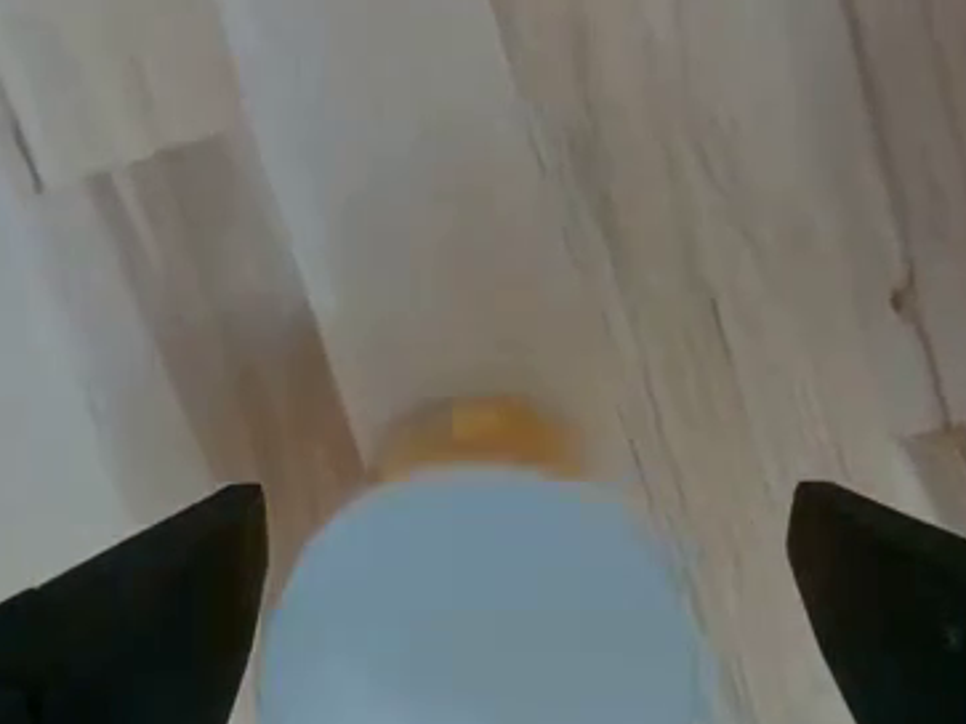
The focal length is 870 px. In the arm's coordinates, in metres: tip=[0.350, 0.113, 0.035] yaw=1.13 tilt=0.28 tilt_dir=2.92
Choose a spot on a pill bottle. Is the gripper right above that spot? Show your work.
Pill bottle: at (480, 658)
Going straight down, the gripper lands at: (538, 523)
Error right in the picture ~ -0.006 m
Error up in the picture ~ -0.007 m
Picture right, in the arm's axes = (cos(yaw), sin(yaw)) = (cos(1.13), sin(1.13)) = (0.427, 0.904)
Picture up, in the arm's axes = (-sin(yaw), cos(yaw)) = (-0.904, 0.427)
Move = error right * picture right + error up * picture up = -0.006 * (0.427, 0.904) + (-0.007) * (-0.904, 0.427) = (0.004, -0.008) m
Target = tip + move = (0.350, 0.113) + (0.004, -0.008) = (0.354, 0.105) m
Length of the move = sqrt(0.004**2 + (-0.008)**2) = 0.009 m
Lined up (within 0.02 m)? 0.009 < 0.02, so yes
